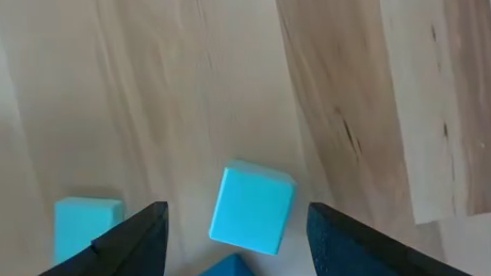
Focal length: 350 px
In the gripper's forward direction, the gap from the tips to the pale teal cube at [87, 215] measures 0.044 metres.
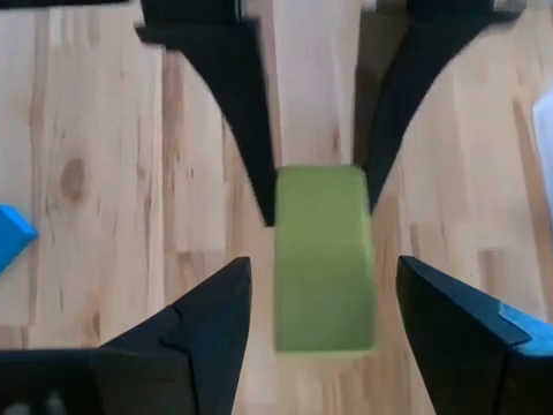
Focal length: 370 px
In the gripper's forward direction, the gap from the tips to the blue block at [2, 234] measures 0.132 metres.
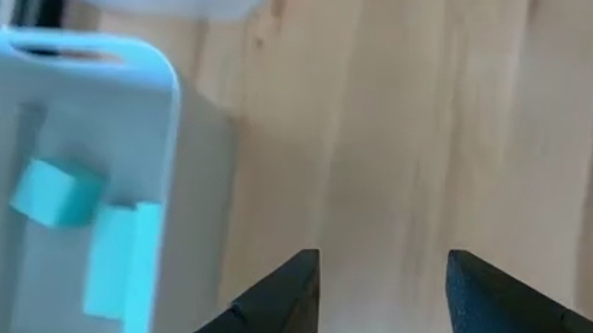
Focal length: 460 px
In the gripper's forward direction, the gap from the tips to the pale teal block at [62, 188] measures 0.131 metres.
